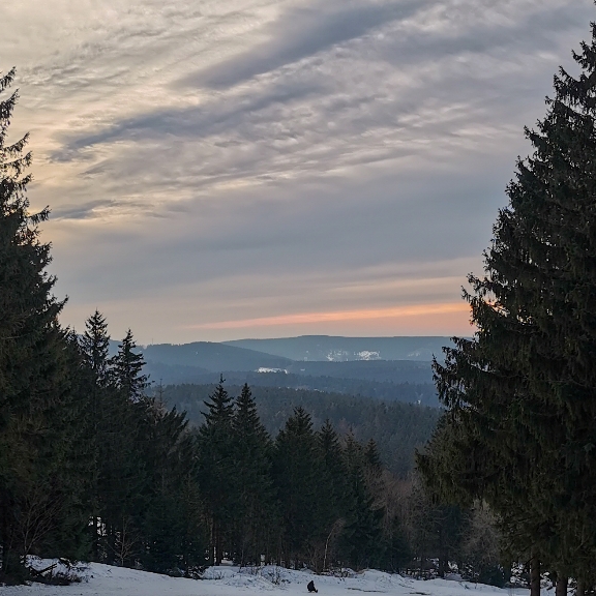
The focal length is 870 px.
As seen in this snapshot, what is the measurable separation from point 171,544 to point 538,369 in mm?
42337

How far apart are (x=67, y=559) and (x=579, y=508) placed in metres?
26.9

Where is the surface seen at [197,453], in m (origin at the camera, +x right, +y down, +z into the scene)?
(-7.96, 12.23, 70.71)

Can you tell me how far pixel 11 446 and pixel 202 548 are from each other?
116 ft

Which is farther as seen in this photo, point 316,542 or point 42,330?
point 316,542

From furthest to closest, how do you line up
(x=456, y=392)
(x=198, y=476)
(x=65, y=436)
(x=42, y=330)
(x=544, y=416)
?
(x=198, y=476) > (x=65, y=436) > (x=42, y=330) > (x=456, y=392) > (x=544, y=416)

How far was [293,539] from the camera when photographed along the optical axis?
74.4m

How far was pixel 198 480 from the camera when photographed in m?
67.1

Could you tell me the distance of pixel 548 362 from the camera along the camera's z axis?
18584 millimetres

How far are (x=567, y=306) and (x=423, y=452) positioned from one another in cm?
726

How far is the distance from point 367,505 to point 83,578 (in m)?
47.2

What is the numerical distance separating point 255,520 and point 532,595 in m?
47.4

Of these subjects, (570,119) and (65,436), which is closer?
(570,119)

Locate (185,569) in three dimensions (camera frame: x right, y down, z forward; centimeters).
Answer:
(-706, 1708, 5713)

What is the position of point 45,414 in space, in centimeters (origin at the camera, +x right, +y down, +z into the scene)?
(-908, 412, 3208)

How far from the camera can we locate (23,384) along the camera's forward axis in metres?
26.1

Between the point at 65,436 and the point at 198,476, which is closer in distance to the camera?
the point at 65,436

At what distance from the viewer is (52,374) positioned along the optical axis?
99.3ft

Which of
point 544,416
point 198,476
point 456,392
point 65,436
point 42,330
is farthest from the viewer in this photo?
point 198,476

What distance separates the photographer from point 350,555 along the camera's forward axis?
81.7 m

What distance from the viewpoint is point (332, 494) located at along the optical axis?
74303 millimetres

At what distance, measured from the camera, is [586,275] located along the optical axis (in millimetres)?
17505

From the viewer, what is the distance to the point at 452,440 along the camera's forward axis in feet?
72.7
